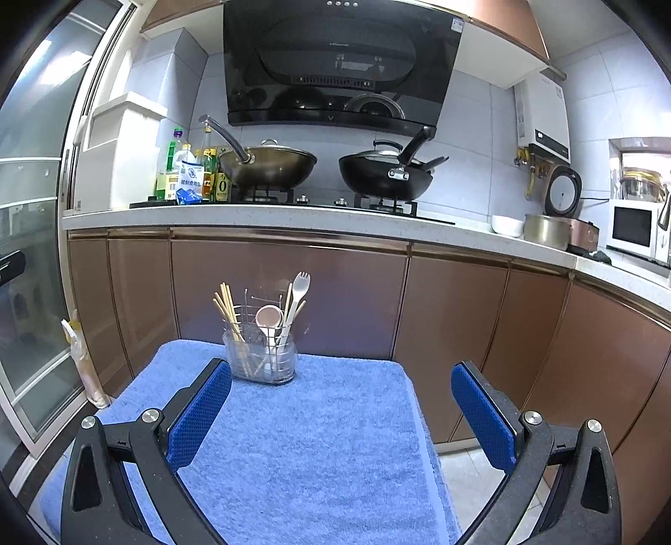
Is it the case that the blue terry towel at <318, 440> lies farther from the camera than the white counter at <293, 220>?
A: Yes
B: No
B

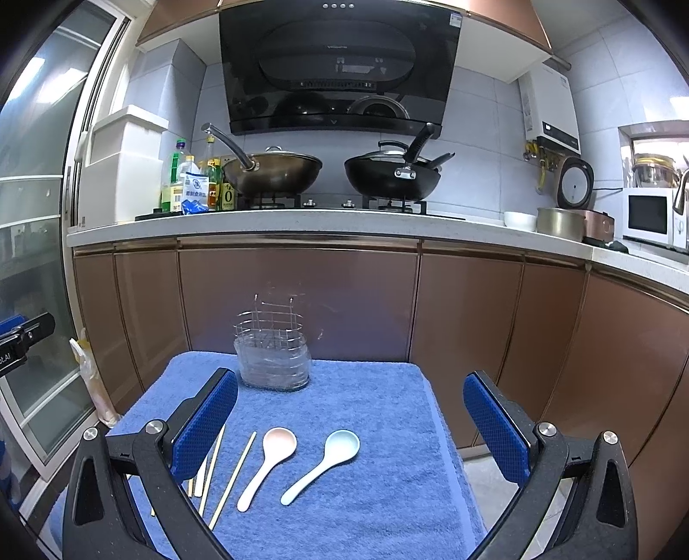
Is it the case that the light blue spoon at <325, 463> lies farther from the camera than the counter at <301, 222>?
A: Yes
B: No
B

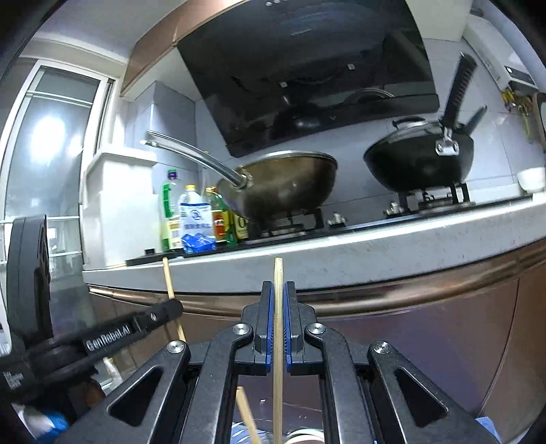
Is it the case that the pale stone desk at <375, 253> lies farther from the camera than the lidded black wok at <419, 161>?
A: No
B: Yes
A

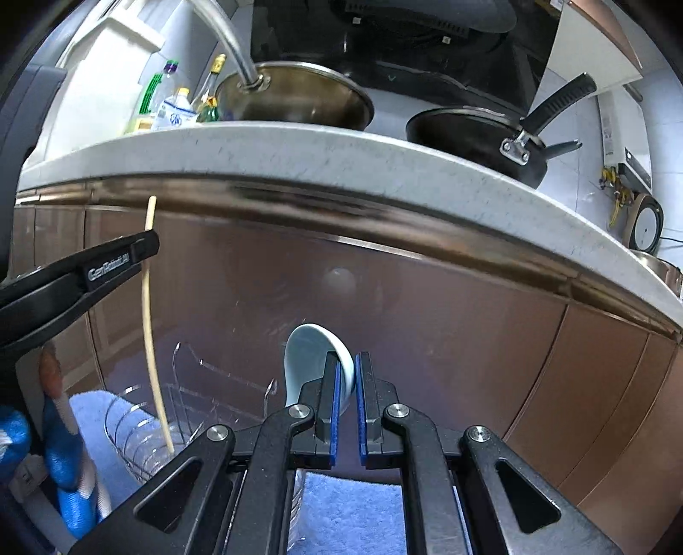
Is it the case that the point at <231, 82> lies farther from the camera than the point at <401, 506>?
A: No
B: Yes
B

